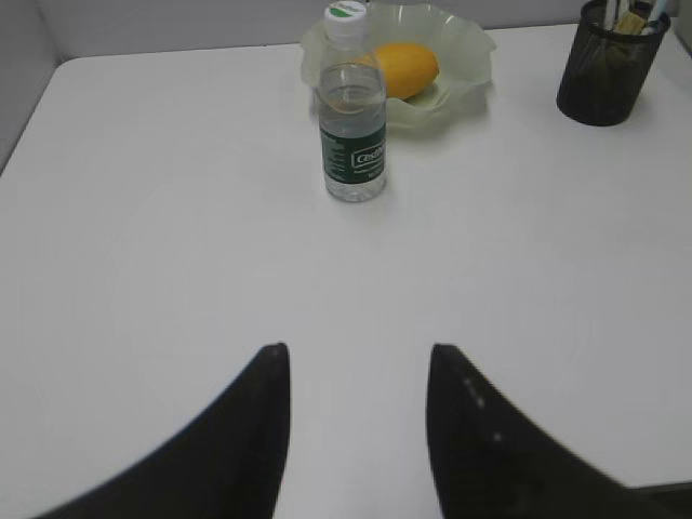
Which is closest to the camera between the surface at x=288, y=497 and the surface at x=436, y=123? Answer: The surface at x=288, y=497.
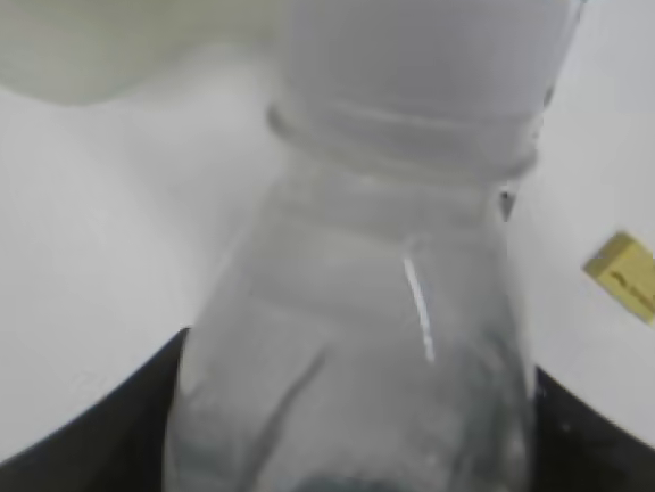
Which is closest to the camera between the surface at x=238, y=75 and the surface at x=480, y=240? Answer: The surface at x=238, y=75.
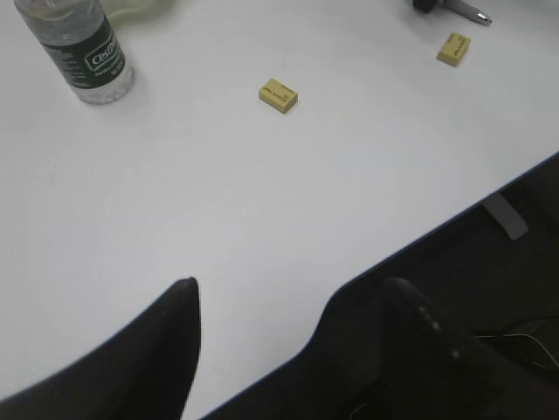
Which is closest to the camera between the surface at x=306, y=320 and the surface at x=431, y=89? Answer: The surface at x=306, y=320.
